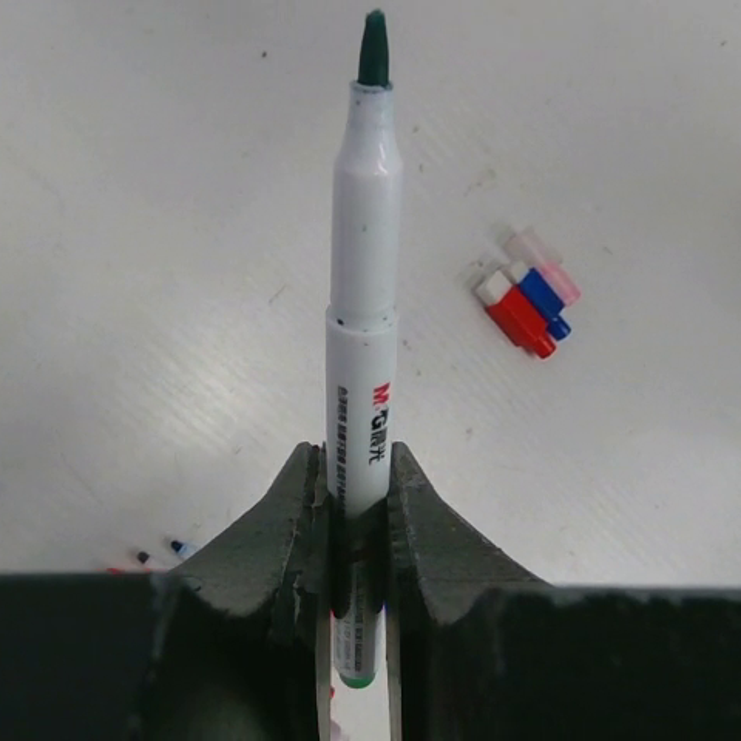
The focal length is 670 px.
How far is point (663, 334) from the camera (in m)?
0.32
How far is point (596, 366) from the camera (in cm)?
30.0
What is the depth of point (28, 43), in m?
0.22
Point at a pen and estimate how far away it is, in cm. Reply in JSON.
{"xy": [366, 170], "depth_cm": 7.9}
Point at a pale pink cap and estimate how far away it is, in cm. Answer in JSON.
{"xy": [525, 247], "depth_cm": 28.4}
